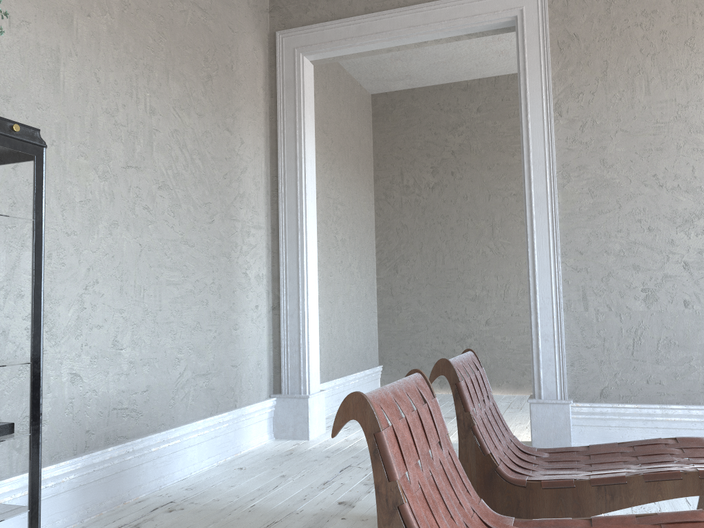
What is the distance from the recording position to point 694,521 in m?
1.46

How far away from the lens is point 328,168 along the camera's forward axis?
5.57m

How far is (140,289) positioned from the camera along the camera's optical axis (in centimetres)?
312

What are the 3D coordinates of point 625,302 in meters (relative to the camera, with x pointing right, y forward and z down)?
(1.49, 3.67, 0.23)

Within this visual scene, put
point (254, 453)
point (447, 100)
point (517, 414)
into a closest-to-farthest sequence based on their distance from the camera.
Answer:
point (254, 453) < point (517, 414) < point (447, 100)

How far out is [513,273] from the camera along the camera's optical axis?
6.20m

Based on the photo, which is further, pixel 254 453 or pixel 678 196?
pixel 254 453

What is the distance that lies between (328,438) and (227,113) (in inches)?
91.0

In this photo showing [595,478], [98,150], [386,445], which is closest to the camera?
[386,445]

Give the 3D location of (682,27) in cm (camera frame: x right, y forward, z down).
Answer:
(183, 367, -143)

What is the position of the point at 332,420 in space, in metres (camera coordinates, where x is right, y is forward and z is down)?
(-0.37, 4.97, 1.28)

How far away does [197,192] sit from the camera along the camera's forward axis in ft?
11.9

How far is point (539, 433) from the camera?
3731mm

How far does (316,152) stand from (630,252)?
2780 mm

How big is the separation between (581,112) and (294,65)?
2060 millimetres

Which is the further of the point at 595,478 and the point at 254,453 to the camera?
the point at 254,453

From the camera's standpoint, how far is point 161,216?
10.8ft

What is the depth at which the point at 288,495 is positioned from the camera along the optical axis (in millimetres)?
2961

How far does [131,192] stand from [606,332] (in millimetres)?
2813

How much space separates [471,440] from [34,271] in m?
1.47

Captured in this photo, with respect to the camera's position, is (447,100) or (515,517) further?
(447,100)

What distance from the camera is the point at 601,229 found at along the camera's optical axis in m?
3.74

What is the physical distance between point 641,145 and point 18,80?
3299 mm
